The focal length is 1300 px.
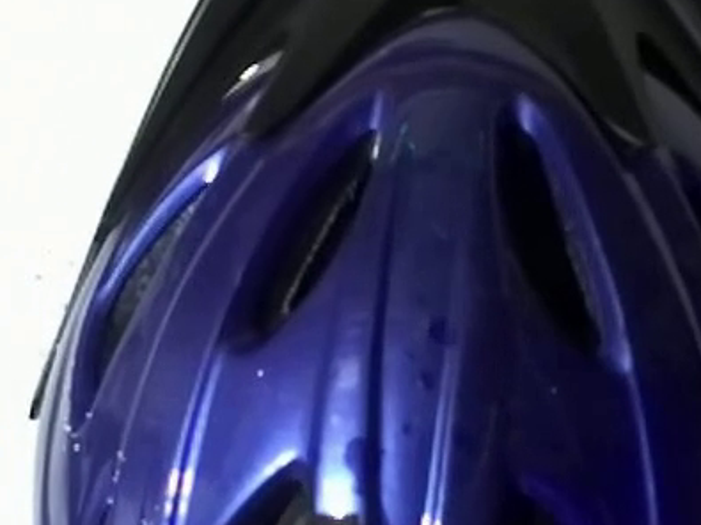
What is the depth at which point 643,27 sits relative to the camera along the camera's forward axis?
297mm

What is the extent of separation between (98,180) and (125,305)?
0.090 metres

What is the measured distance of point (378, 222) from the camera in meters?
0.254

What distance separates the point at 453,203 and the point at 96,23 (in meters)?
0.149

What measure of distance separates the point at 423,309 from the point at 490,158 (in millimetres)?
37

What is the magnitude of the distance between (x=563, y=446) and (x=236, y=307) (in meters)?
0.071

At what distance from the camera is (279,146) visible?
11.02 inches

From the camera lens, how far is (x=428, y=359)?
23.9 centimetres

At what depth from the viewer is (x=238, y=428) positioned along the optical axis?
0.824 ft

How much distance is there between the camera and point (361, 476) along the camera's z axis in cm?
23.5

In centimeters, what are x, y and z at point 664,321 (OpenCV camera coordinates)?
(6.1, 1.1, 24.9)

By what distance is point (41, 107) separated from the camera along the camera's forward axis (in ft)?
1.221

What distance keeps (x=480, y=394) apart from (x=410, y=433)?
0.57 inches

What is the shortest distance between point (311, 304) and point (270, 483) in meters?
0.036

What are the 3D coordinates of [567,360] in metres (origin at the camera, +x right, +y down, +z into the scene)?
(0.041, 0.019, 0.242)

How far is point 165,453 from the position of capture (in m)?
0.261

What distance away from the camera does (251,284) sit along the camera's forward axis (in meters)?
0.264

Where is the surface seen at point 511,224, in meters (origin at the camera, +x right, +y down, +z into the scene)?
(0.032, -0.007, 0.255)
